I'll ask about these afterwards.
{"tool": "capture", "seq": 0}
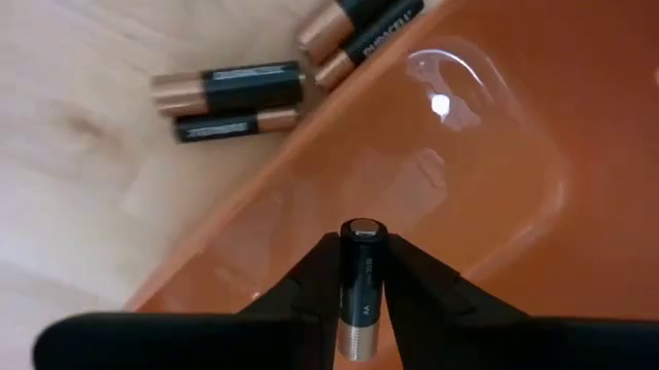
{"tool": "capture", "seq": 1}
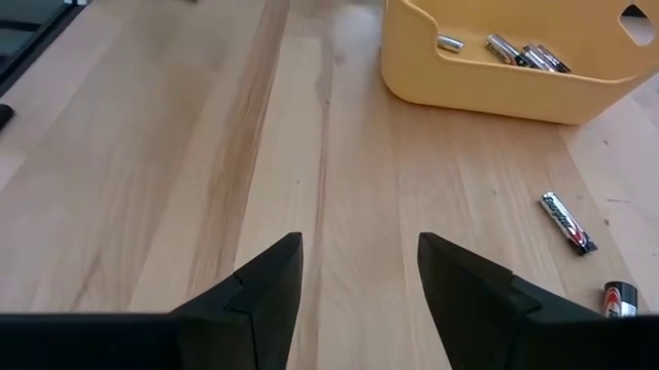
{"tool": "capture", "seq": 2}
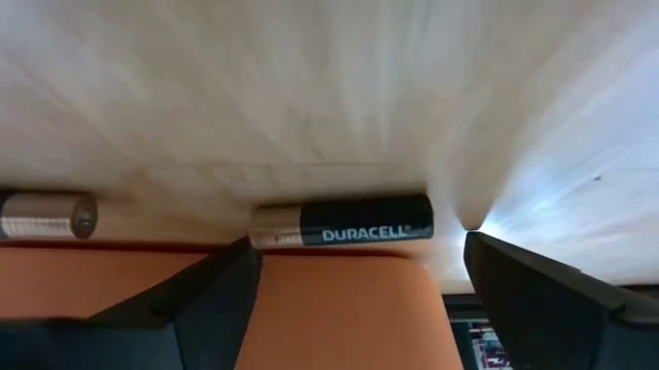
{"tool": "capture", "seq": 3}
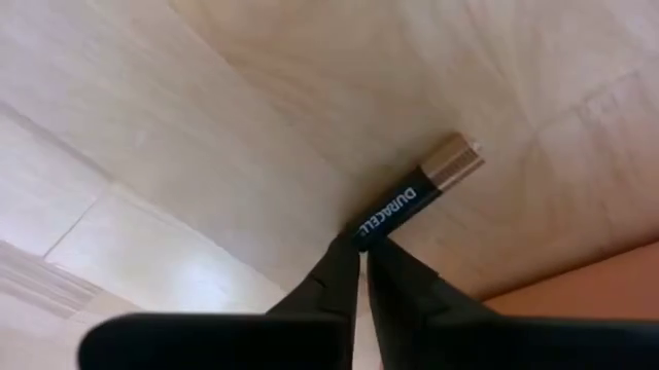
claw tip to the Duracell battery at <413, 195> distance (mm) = 40
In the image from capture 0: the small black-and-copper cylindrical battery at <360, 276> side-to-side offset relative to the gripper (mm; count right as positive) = -2
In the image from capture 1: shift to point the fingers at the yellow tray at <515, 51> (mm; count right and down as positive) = [158, -66]
